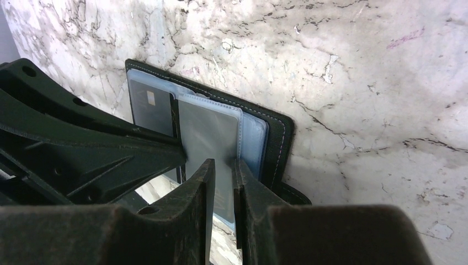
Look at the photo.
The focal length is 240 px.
The separation between the fingertips and the grey-looking credit card at <208, 130> measures 25 millimeters.
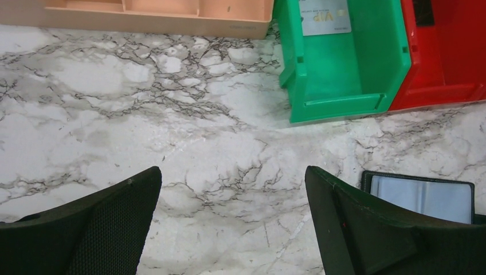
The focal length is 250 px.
The separation between the fingertips and the pale card at <325, 11> measures 284 millimeters.
